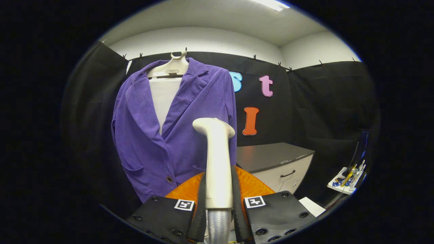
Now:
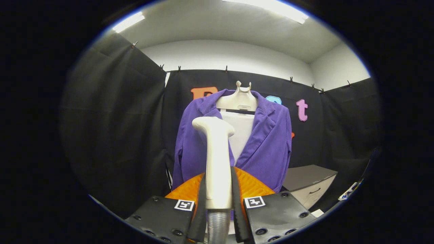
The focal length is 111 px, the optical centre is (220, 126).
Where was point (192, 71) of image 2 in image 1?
[153, 56]
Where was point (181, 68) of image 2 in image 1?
[143, 55]
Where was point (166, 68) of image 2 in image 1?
[128, 57]
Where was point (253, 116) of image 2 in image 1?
[181, 78]
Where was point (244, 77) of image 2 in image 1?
[205, 57]
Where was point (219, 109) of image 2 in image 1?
[150, 77]
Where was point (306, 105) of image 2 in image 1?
[270, 81]
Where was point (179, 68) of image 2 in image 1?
[141, 55]
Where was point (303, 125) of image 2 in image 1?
[269, 101]
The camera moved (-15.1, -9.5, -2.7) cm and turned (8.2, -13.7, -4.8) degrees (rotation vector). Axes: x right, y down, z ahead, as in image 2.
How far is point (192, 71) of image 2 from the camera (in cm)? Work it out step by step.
In image 1: (153, 56)
Lens distortion: too large to triangulate
Depth by eye ≈ 116.0 cm
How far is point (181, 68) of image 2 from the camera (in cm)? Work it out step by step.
In image 1: (143, 55)
Lens distortion: too large to triangulate
Depth by eye ≈ 125.2 cm
